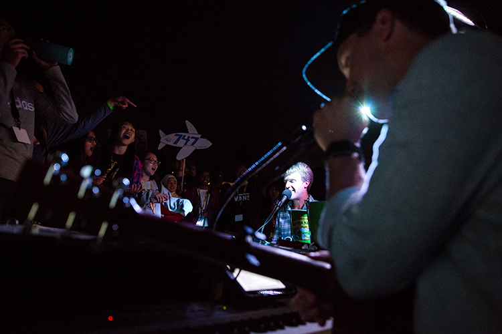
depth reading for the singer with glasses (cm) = 271
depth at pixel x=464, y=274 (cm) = 74
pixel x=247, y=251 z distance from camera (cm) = 97
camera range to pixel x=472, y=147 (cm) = 71
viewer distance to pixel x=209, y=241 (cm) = 95
